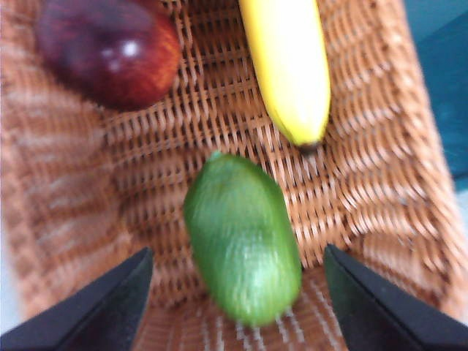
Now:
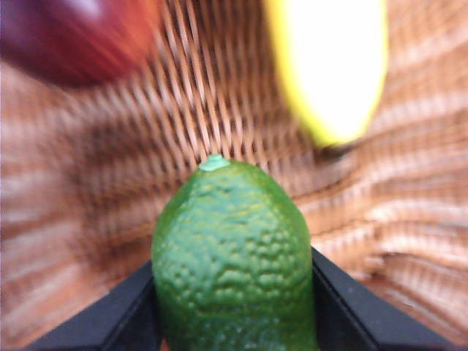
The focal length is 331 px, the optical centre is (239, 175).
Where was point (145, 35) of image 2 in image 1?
[171, 75]
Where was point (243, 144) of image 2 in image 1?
[238, 150]
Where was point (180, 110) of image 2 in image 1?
[190, 125]
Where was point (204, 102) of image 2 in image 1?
[208, 119]
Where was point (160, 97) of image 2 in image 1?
[176, 117]
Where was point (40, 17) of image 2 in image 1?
[107, 67]
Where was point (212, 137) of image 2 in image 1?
[215, 145]
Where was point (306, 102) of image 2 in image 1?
[281, 117]
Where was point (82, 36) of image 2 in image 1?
[133, 78]
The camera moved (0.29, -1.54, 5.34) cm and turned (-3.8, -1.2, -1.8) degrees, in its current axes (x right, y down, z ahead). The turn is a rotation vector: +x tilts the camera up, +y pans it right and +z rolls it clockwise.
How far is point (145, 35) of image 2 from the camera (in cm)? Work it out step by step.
Same point in image 1: (171, 75)
Lens distortion: small
Without the rotation = (171, 75) rotated by (3.8, 1.2, 1.8) degrees = (180, 49)
Parallax in x = 180 - 145 = 35 px
Pixels from centre = 180 - 239 = -59 px
Depth = (focal length * move right - pixels from centre * move ahead) / parallax = (331 * 0.29 - (-59) * 5.34) / 35 = (95.99 - (-315.06)) / 35 = 411.05 / 35 = 11.7 cm
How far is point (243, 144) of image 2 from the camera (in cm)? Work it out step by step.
Same point in image 1: (238, 150)
Lens distortion: small
Without the rotation = (238, 150) rotated by (3.8, 1.2, 1.8) degrees = (246, 128)
Parallax in y = 128 - 144 = -16 px
Pixels from centre = 128 - 175 = -47 px
Depth = (focal length * move down - pixels from centre * move ahead) / parallax = (331 * (-1.54) - (-47) * 5.34) / (-16) = (-509.74 - (-250.98)) / (-16) = -258.76 / (-16) = 16.2 cm
